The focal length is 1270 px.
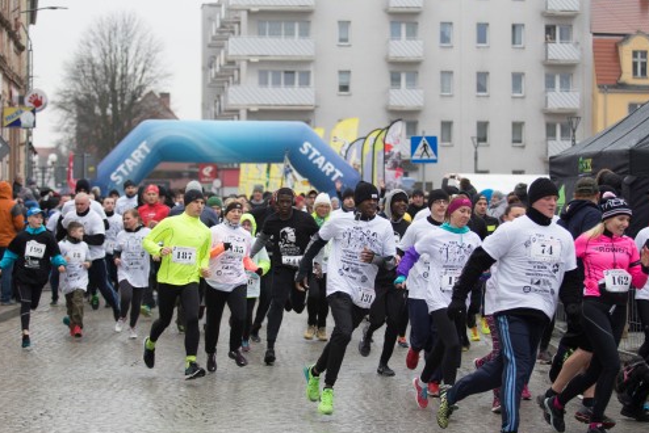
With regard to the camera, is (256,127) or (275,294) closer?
(275,294)

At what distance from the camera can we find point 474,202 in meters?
19.0

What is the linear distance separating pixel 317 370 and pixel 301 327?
8.31m

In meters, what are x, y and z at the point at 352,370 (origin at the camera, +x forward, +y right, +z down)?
(13.67, 0.30, 1.66)

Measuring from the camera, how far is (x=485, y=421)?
10.4 m

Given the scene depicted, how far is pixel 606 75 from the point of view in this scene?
244ft

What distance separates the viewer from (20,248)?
16.1 m

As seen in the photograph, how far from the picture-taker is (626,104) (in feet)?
245

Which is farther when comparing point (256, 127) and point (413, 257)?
point (256, 127)

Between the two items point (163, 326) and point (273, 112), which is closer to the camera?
point (163, 326)

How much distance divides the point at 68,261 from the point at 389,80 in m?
60.0

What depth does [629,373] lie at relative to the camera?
10471 millimetres

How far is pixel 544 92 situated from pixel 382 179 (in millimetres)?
43874

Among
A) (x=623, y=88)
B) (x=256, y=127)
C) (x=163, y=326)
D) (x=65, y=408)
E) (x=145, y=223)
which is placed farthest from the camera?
(x=623, y=88)

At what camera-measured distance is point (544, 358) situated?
14.7 m

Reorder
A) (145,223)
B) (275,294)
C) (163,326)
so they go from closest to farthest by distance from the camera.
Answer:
(163,326) < (275,294) < (145,223)

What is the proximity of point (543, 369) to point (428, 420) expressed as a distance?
13.6 feet

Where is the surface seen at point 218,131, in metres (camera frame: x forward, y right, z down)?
(33.11, -2.76, -2.21)

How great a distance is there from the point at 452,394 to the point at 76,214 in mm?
11425

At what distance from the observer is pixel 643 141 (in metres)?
19.1

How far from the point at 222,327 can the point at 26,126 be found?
33.1ft

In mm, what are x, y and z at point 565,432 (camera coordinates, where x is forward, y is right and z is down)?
(9927, 1886, 1691)

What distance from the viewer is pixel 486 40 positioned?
252 ft
